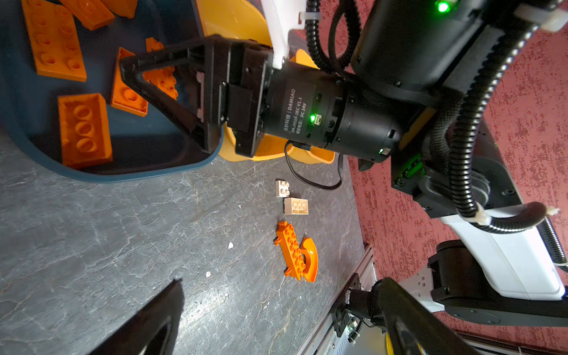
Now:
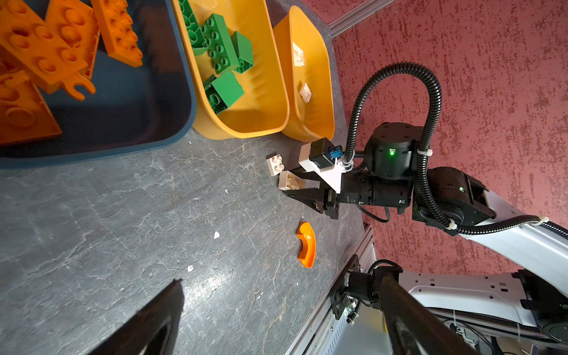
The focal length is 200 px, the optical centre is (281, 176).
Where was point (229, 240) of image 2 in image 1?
[241, 251]
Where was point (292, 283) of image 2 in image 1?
[296, 296]
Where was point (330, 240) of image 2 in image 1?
[332, 257]
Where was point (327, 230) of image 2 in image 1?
[329, 247]
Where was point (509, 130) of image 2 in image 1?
hidden
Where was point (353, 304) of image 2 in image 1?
[354, 323]
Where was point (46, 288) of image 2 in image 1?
[99, 281]
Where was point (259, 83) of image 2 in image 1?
hidden
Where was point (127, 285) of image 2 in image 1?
[158, 285]
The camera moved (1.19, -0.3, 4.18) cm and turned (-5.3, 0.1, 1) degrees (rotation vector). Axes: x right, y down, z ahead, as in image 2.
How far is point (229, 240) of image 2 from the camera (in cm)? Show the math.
In image 1: (241, 251)
Lens distortion: small
Corrected for the turn = (241, 251) rotated by (5.3, -0.1, -1) degrees = (243, 231)
Shift in x = 243 − 229 = 14 px
Pixels from centre = 243 − 281 = -38 px
Depth = (focal length × move right − pixels from centre × move ahead) ÷ shift = (200 × 1.19 − (-38) × 4.18) ÷ 14 = (238 − (-158.84)) ÷ 14 = 396.84 ÷ 14 = 28.3 cm
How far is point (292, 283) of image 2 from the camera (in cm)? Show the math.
In image 1: (296, 296)
Lens distortion: small, but non-square pixels can throw off triangulation
Depth ≈ 39.2 cm
